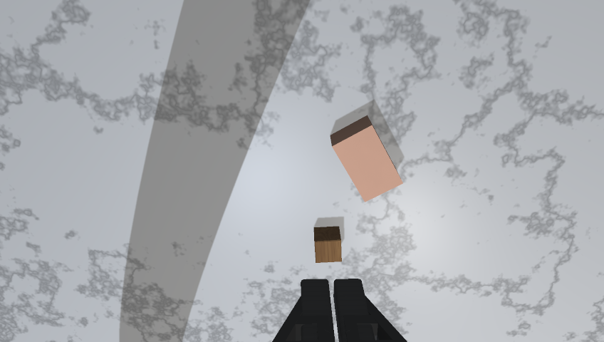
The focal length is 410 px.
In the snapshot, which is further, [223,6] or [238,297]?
[238,297]

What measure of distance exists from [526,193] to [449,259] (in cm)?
11.0

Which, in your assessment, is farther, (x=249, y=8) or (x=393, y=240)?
(x=393, y=240)

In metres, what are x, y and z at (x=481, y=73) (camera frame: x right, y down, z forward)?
(0.166, -0.091, 0.379)

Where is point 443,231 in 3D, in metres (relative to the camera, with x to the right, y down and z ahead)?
(0.156, 0.067, 0.451)

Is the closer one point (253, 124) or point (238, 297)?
point (253, 124)

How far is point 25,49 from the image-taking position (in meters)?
0.37

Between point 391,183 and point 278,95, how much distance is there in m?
0.14

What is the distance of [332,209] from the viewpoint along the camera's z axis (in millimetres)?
440

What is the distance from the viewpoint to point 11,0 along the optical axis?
1.163 ft

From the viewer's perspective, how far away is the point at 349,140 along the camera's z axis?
1.227 ft

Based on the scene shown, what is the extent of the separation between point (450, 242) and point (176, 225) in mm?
305

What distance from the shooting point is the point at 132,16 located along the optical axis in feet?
1.18

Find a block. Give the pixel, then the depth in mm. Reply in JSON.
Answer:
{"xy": [365, 159], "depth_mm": 382}

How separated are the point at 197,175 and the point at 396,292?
0.882ft

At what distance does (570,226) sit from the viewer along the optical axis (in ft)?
1.47

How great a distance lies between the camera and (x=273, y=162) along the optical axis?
417mm

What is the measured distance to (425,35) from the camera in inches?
14.37
